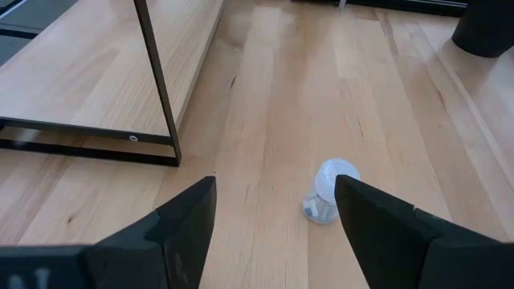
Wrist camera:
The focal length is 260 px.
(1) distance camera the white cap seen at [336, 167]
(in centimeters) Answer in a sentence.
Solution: The white cap seen at [336, 167] lies at roughly 20.1 centimeters from the camera.
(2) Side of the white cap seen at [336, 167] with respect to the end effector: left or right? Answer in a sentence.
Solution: Relative to the end effector, the white cap seen at [336, 167] falls on the right.
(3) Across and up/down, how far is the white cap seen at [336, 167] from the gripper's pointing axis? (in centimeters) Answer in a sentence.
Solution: It's 5.0 centimeters to the right and 3.2 centimeters down in the gripper's frame.
